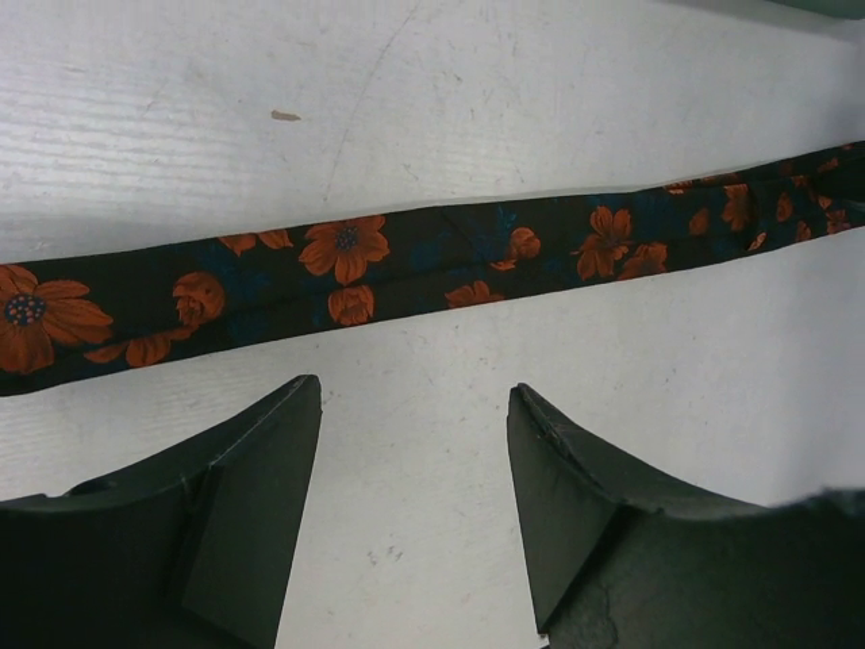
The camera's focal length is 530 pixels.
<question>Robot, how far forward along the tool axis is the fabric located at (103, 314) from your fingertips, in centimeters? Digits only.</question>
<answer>5.0</answer>
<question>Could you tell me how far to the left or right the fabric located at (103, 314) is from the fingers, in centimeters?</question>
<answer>left: 12.2</answer>
